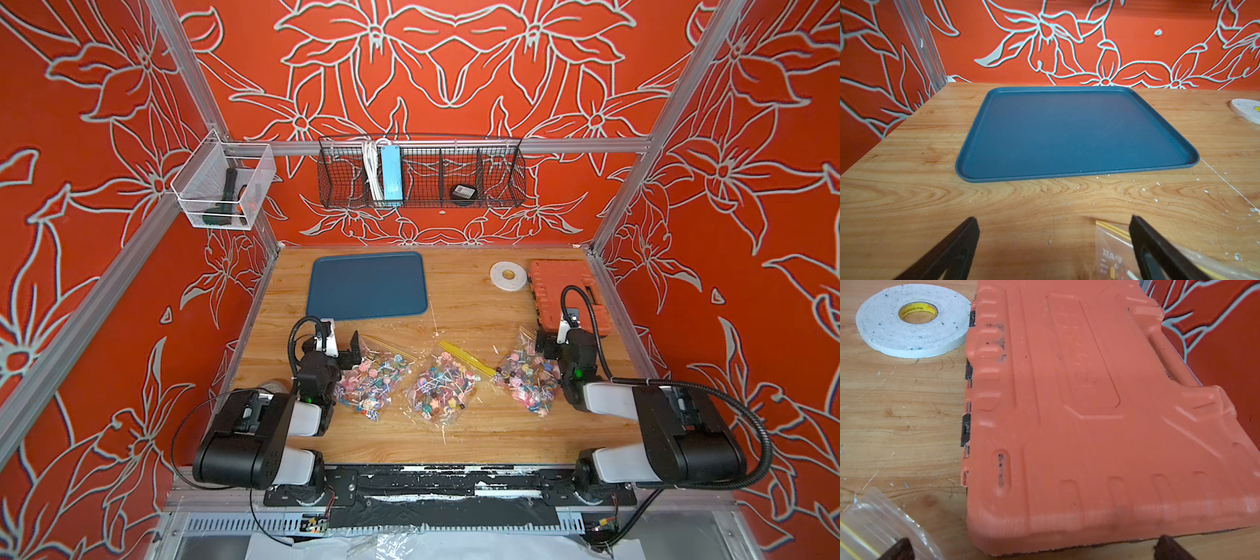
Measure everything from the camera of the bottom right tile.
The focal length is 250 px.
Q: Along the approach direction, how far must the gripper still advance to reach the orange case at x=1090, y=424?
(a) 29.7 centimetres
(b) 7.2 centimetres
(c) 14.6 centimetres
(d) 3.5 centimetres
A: (b)
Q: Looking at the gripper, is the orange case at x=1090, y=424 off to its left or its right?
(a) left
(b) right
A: (b)
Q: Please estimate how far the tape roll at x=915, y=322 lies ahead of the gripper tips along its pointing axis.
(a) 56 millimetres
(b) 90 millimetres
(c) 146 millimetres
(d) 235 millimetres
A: (d)
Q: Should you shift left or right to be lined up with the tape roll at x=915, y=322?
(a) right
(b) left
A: (b)
